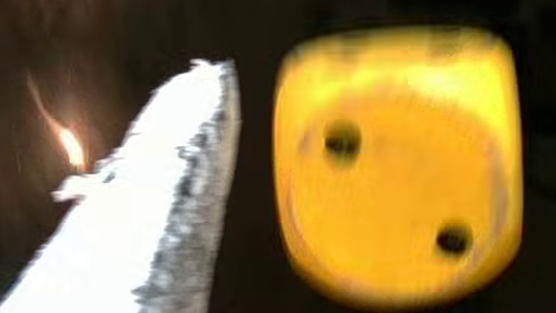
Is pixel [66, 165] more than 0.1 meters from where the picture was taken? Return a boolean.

True

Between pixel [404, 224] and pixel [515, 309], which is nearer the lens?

Pixel [404, 224].

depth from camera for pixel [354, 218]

0.156 meters.

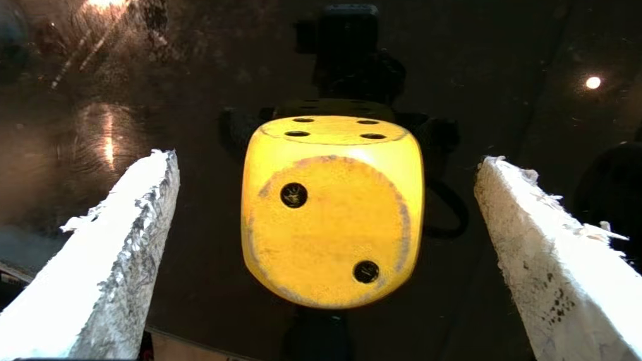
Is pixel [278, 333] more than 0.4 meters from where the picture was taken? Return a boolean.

False

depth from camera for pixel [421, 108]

0.165 meters.

